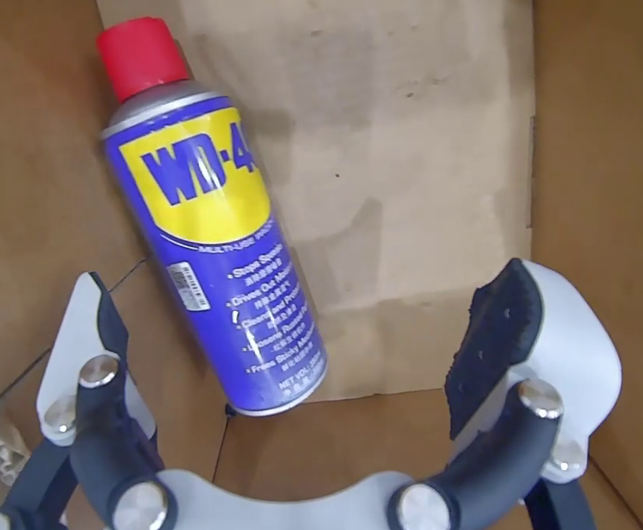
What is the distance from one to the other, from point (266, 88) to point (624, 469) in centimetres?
26.5

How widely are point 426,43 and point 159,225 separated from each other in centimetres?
16.1

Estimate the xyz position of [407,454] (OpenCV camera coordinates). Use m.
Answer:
(0.052, 0.116, 0.230)

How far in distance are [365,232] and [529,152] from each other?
0.104 metres

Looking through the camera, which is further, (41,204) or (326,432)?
(326,432)

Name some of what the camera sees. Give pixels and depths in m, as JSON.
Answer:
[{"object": "can", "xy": [210, 225], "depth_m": 0.158}]

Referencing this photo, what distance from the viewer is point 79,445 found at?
0.069 metres

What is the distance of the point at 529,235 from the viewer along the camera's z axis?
231 mm

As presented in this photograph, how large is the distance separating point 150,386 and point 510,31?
25.5 cm

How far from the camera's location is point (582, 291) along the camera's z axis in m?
0.192

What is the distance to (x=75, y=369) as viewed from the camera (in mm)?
84

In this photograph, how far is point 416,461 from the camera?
0.736 feet

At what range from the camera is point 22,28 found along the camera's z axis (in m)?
0.121

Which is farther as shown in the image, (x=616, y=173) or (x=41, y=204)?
(x=616, y=173)

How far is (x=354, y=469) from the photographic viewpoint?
0.741 ft

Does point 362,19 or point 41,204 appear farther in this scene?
point 362,19

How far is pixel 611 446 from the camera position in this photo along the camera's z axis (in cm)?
18.7

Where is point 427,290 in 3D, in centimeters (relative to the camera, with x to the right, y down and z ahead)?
(6.7, 1.7, 24.4)
